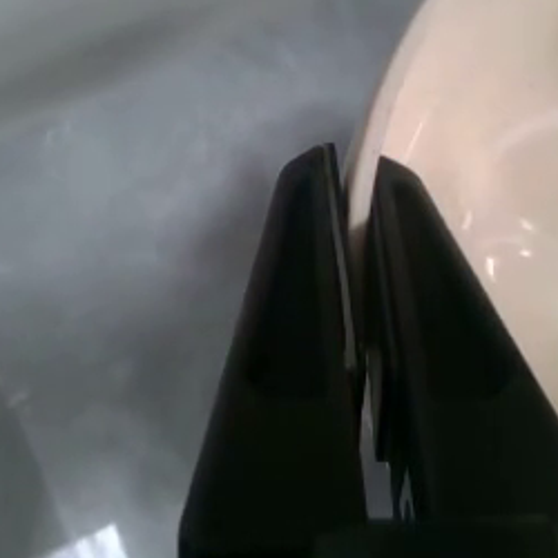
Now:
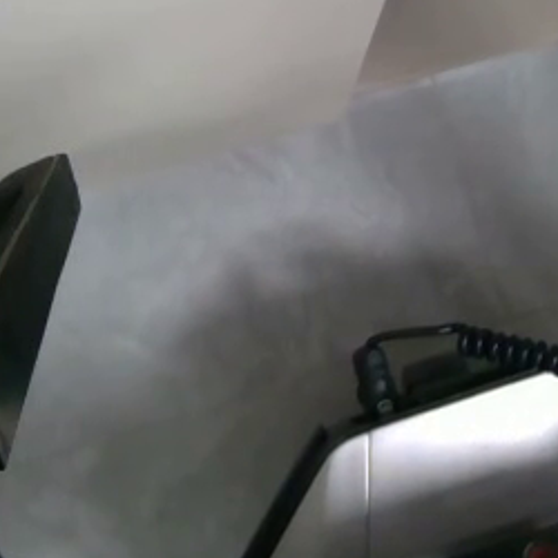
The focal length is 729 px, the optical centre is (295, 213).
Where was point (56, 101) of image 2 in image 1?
[9, 8]
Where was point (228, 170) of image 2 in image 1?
[225, 63]
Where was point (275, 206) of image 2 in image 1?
[279, 95]
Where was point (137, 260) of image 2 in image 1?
[142, 169]
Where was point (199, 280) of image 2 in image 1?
[210, 182]
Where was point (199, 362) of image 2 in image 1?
[221, 265]
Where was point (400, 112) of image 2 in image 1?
out of view
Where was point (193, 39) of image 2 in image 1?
out of view
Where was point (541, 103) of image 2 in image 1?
out of view
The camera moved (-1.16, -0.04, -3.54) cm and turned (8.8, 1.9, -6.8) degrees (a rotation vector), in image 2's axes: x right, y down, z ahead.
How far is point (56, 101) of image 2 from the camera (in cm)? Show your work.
Match in image 1: (9, 8)
Lens distortion: small
Corrected for the turn = (9, 8) rotated by (-8.8, -1.9, 6.8) degrees = (10, 90)
Shift in x = 10 - 56 = -46 px
Pixels from centre = 10 - 295 = -285 px
Depth = (focal length × move right - pixels from centre × move ahead) / shift = (729 × (-1.16) - (-285) × (-3.54)) / (-46) = (-845.64 - 1008.9) / (-46) = -1854.54 / (-46) = 40.3 cm
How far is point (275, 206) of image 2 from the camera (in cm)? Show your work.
Match in image 1: (279, 95)
Lens distortion: small
Corrected for the turn = (279, 95) rotated by (-8.8, -1.9, 6.8) degrees = (262, 205)
Shift in x = 262 - 275 = -13 px
Pixels from centre = 262 - 295 = -33 px
Depth = (focal length × move right - pixels from centre × move ahead) / shift = (729 × (-1.16) - (-33) × (-3.54)) / (-13) = (-845.64 - 116.82) / (-13) = -962.46 / (-13) = 74.0 cm
